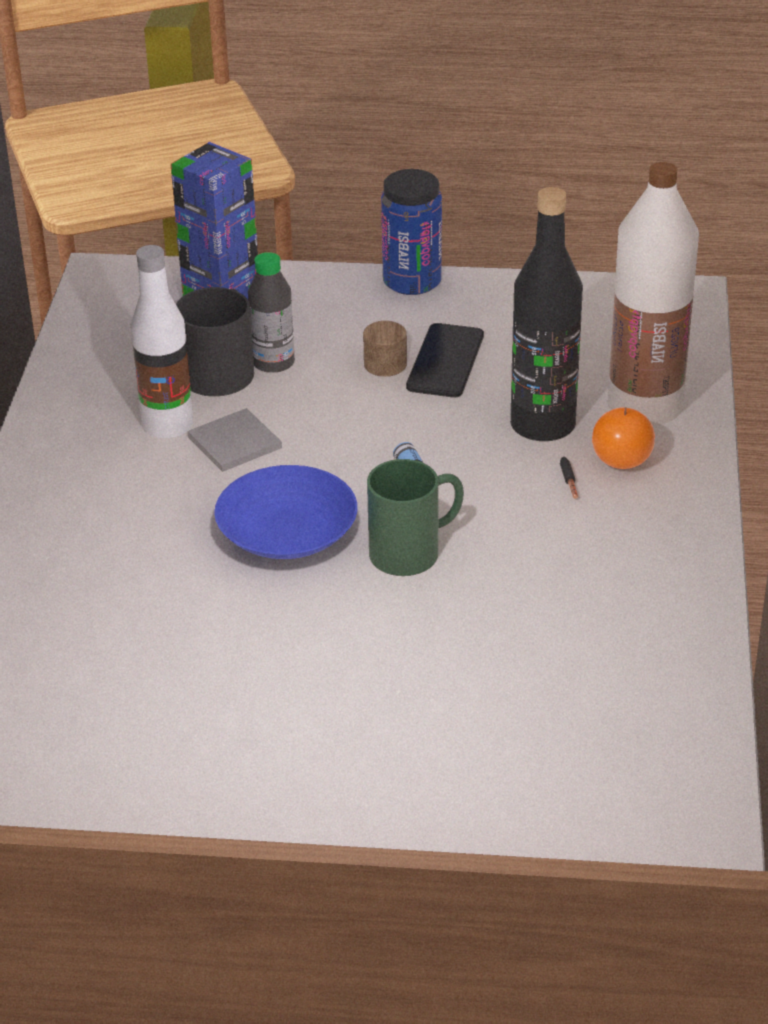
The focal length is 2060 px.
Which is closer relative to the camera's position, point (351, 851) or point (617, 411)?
point (351, 851)

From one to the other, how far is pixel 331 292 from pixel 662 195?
539mm

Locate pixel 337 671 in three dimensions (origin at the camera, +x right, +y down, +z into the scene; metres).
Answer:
(-0.047, 0.160, 2.060)

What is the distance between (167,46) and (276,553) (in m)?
1.912

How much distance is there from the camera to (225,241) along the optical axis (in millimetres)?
2486

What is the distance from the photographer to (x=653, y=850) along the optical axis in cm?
186.9

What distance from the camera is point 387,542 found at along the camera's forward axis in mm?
2149

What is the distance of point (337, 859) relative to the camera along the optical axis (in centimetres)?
171.7

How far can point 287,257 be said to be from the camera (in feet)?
11.868

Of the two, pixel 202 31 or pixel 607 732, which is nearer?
pixel 607 732

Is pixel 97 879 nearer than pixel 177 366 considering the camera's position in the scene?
Yes

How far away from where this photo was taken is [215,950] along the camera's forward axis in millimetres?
1800

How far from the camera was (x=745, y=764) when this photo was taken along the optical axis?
1951 millimetres

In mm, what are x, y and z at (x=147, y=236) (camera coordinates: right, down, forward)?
(-491, -572, 4269)

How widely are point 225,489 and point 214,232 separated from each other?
38.9 centimetres

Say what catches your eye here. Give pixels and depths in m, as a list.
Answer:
- bottle (653, 301): 2.267 m
- box (215, 219): 2.455 m

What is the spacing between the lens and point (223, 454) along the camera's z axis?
2327mm

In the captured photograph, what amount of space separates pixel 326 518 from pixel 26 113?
5.730 ft
